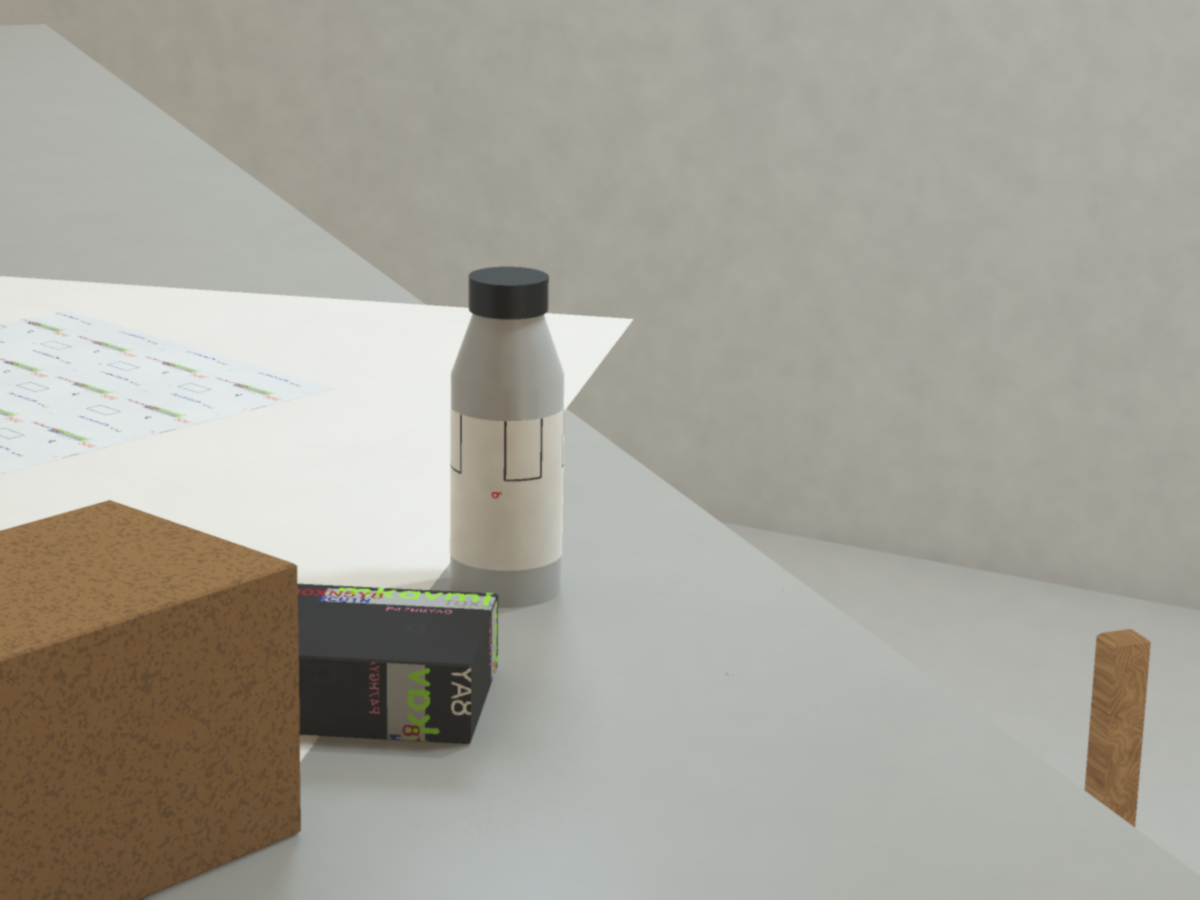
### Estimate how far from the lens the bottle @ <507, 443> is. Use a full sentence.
The range from the camera to the bottle @ <507, 443> is 1022 mm.

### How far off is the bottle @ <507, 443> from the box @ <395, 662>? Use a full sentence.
The distance of the box @ <395, 662> from the bottle @ <507, 443> is about 138 mm.

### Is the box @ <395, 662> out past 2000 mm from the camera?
No

